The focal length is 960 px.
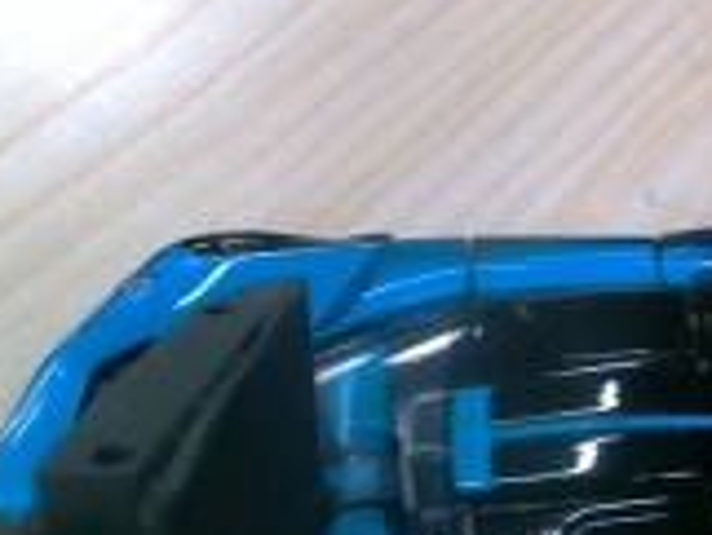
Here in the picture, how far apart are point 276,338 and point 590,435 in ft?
0.112

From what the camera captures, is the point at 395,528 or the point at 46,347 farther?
the point at 46,347

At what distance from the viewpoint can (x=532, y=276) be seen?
0.118 meters

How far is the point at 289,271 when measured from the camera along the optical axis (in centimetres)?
12.4

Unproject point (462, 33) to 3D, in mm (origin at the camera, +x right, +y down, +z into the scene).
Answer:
(20, -42, 173)

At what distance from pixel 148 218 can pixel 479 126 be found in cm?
5.6

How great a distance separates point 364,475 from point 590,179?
0.069 metres

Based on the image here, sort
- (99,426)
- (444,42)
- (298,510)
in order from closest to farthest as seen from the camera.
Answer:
(99,426) < (298,510) < (444,42)

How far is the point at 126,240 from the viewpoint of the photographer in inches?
6.30

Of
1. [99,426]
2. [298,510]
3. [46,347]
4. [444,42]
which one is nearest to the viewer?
[99,426]

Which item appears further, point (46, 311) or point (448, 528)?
point (46, 311)

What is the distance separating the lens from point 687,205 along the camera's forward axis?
0.149m

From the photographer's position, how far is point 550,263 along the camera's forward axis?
0.389ft

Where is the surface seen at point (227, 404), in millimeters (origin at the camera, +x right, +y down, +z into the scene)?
(-9, 11, 77)

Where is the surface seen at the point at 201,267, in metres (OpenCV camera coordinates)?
(-0.016, 0.000, 0.112)

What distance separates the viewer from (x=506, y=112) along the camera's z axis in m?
0.163

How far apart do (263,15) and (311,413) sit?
105mm

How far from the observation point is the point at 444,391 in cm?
10.6

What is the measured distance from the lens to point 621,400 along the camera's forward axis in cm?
9.9

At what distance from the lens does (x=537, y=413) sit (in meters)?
0.099

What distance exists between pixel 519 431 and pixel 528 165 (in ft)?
0.225

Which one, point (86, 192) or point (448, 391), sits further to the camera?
point (86, 192)
